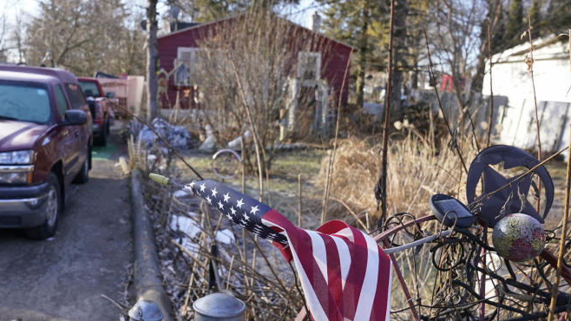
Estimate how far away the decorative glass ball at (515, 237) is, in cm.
147.5
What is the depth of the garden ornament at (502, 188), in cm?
175.6
